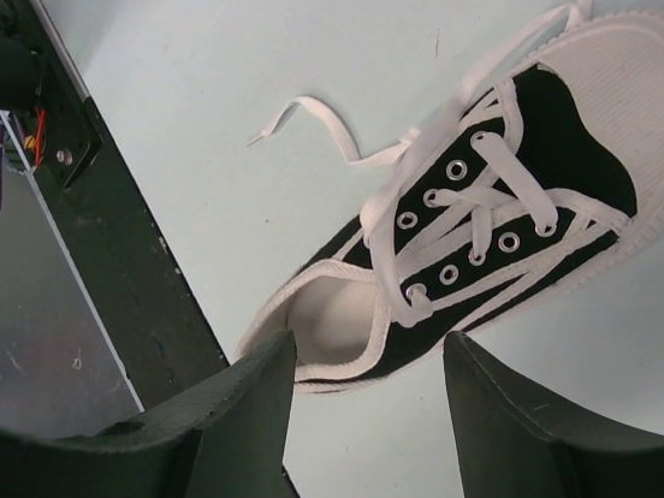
From this camera angle, which side of the shoe near (511, 211) should you search to find the black base rail near (120, 265): left or right?
A) right
B) left
B
When adding a border on one side to centre the shoe near (511, 211), which side is left without a border, left or right?
A) right
B) left
B
If the photo were flipped vertically, which side would the black base rail near (120, 265) be on, right or left?
A) left
B) right
A
